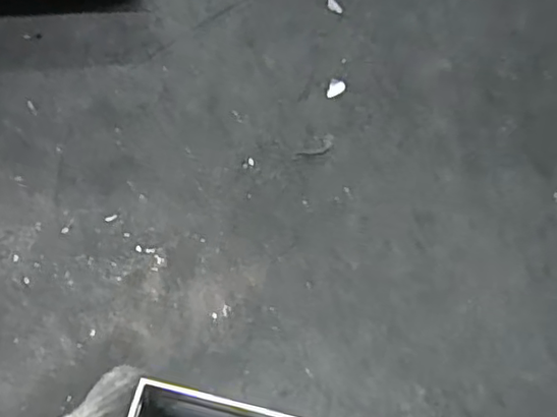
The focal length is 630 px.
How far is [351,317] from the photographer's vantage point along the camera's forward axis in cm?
33.5

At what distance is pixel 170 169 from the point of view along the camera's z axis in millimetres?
367

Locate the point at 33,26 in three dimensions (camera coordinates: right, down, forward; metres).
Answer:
(-0.165, -0.122, 0.407)

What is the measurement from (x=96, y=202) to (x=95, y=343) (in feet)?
0.262

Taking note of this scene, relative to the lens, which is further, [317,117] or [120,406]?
[317,117]

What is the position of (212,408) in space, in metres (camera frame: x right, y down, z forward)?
(-0.033, 0.094, 0.305)

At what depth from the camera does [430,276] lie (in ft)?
1.130

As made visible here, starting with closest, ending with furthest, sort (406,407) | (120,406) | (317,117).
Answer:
(120,406) → (406,407) → (317,117)

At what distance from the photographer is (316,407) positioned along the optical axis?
12.47 inches

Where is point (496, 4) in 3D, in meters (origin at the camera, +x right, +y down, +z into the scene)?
(0.146, -0.139, 0.434)

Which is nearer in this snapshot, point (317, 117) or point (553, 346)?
point (553, 346)

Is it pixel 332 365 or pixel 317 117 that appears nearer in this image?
pixel 332 365

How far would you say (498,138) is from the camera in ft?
1.258

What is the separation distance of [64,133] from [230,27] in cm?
12.9

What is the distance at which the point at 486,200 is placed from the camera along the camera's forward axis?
364 mm

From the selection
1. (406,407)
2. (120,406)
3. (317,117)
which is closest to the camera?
(120,406)

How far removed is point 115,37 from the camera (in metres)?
0.406

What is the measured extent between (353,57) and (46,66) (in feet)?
0.652

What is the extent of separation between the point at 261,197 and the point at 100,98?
0.401ft

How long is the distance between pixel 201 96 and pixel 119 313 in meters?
0.143

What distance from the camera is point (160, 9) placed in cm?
41.9

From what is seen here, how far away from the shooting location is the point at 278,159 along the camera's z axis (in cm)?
37.3

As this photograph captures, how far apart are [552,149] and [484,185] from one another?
5.1 centimetres
